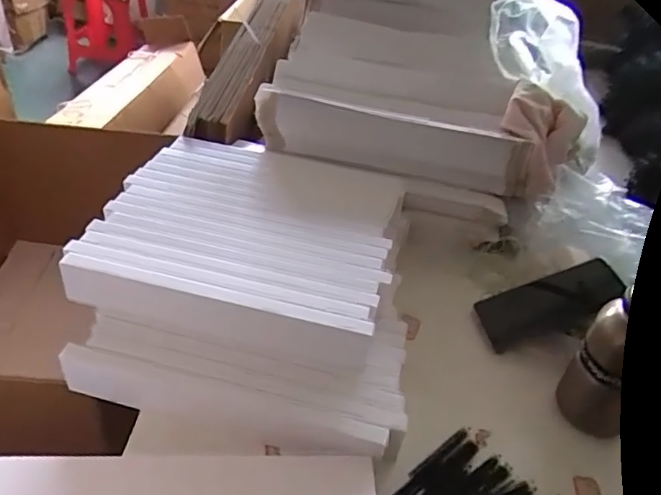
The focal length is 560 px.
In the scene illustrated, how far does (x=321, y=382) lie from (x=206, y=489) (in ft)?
0.437

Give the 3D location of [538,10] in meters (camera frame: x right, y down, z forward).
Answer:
(0.292, -0.334, 0.784)

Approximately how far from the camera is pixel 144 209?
0.615 meters

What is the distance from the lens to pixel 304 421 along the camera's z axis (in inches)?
19.37

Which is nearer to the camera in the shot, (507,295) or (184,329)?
(184,329)

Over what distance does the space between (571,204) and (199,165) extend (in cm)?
48.1

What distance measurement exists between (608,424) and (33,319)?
38.71 inches

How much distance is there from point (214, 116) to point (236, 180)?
134 mm

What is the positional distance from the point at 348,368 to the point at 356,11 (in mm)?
647

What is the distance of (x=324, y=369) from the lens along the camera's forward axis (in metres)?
0.524

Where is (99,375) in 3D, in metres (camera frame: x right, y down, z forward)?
(-0.218, 0.121, 0.526)

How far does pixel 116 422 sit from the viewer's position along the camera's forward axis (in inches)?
24.86

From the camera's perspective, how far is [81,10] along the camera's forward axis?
2520 millimetres

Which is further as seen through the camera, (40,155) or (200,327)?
(40,155)

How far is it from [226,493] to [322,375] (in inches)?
5.10

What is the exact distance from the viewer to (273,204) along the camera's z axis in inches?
25.33

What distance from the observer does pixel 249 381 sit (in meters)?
0.512

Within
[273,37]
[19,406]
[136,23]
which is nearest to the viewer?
[19,406]

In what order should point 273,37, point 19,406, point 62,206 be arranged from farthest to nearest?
1. point 62,206
2. point 273,37
3. point 19,406

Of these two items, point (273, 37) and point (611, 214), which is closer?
point (611, 214)

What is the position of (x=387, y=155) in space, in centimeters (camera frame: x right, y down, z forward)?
(7.4, -11.9, 72.5)

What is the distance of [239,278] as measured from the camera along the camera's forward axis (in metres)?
0.546

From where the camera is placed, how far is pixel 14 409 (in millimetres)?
625
